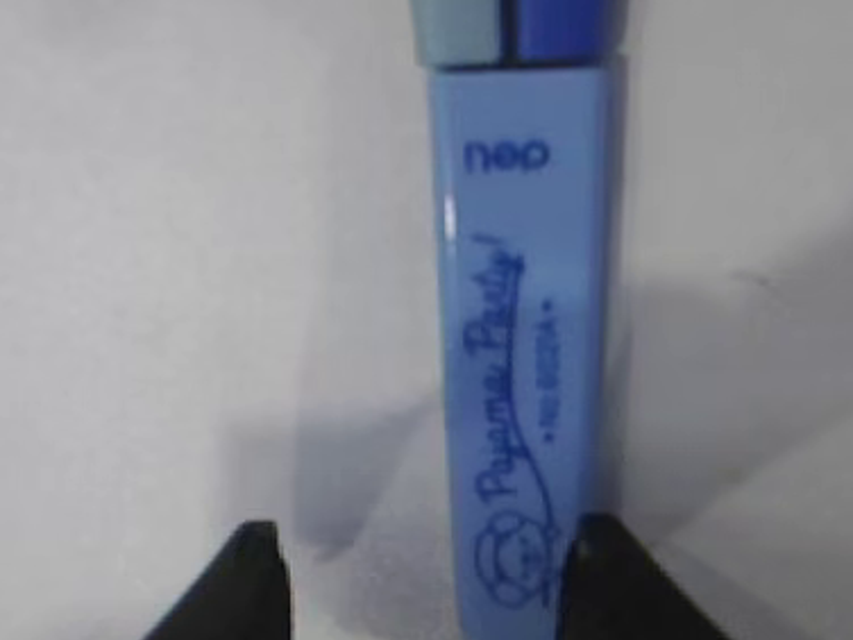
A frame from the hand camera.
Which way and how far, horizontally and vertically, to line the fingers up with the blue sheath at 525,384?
Right: 1.1 centimetres / up: 1.7 centimetres
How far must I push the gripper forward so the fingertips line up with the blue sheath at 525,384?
Around 0.6 centimetres
